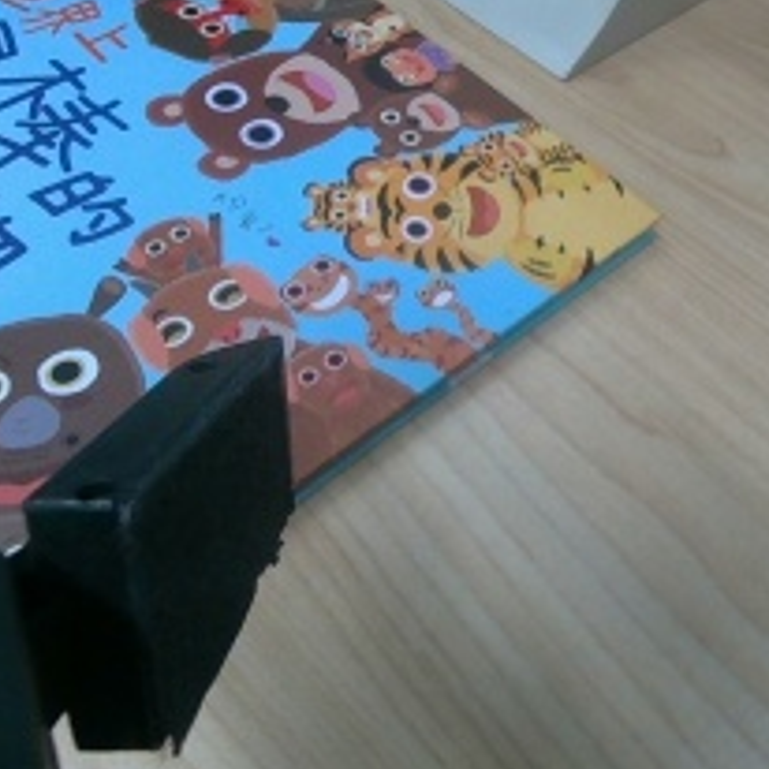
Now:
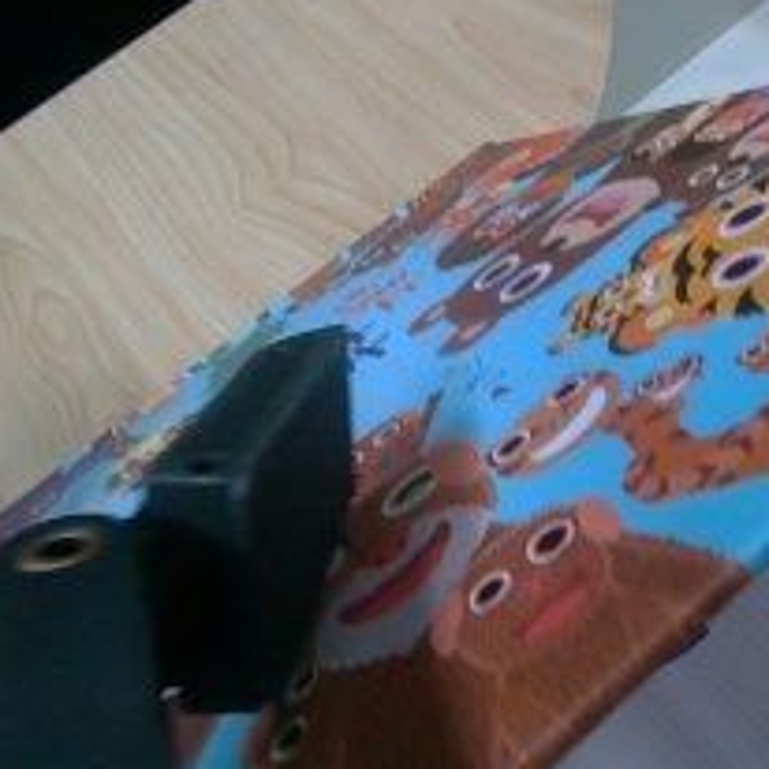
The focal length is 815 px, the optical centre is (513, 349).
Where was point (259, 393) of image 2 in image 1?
on the gripper
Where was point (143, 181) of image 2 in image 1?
out of view
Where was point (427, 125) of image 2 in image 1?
out of view
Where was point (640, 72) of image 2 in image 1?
out of view
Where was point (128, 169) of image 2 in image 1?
out of view
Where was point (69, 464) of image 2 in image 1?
out of view
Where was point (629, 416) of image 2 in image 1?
moved
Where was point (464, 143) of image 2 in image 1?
out of view
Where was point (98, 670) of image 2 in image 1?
on the gripper
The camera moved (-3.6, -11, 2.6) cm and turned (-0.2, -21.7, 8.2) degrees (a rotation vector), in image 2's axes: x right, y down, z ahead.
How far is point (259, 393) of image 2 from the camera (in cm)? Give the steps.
Same point in image 1: it moves with the camera, so can't triangulate
Estimated depth ≈ 8.6 cm
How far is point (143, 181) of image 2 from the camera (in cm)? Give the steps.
Same point in image 1: out of view, so can't triangulate
Estimated depth ≈ 38.8 cm
